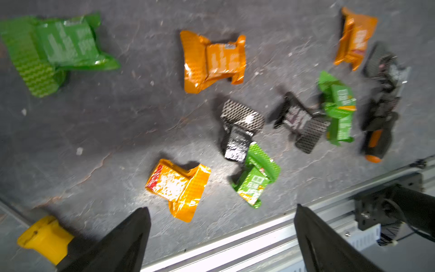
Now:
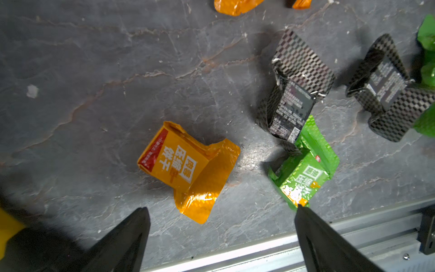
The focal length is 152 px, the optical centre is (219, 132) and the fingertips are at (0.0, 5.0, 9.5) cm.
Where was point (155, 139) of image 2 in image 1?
[155, 171]
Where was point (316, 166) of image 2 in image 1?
[260, 175]
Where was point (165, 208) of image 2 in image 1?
[163, 215]
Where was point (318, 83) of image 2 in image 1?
[254, 123]
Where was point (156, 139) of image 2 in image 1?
[155, 171]
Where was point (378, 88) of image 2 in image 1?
[292, 121]
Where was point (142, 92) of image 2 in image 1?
[145, 142]
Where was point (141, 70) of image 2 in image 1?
[144, 130]
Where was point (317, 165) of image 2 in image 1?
[260, 174]
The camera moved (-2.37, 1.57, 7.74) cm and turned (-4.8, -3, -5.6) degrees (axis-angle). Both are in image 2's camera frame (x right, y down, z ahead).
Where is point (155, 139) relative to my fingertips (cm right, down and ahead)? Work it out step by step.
Match in image 1: (155, 171)
Lens distortion: small, but non-square pixels can throw off triangulation
Depth by eye: about 10.7 cm
Right of the camera = (x - centre x) * depth / focal length = (155 - 219) * 10.7 / 152 = -4.5 cm
Down from the camera = (y - centre y) * depth / focal length = (139 - 132) * 10.7 / 152 = 0.5 cm
From the fingertips = (right, down, depth) - fingertips = (-4.5, 0.5, 10.7) - (0.0, 5.0, 9.5) = (-4.5, -4.5, 1.2) cm
Between the fingers? no
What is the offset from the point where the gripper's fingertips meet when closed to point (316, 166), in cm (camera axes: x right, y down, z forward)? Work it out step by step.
Match in image 1: (260, 175)
Lens distortion: small
Corrected for the turn = (260, 175) rotated by (4.8, 3, 5.6) degrees = (264, 166)
Disparity in x = 264 - 316 = -52 px
Pixels from centre = 264 - 219 = 45 px
Depth = (focal length * move right - pixels from centre * move ahead) / disparity = (152 * (-2.37) - 45 * 7.74) / (-52) = (-360.24 - 348.3) / (-52) = -708.54 / (-52) = 13.6 cm
Right of the camera = (x - centre x) * depth / focal length = (316 - 219) * 13.6 / 152 = 8.7 cm
Down from the camera = (y - centre y) * depth / focal length = (166 - 132) * 13.6 / 152 = 3.0 cm
From the fingertips = (right, down, depth) - fingertips = (8.7, 3.0, 13.6) - (0.0, 5.0, 9.5) = (8.7, -2.0, 4.1) cm
Between the fingers? no
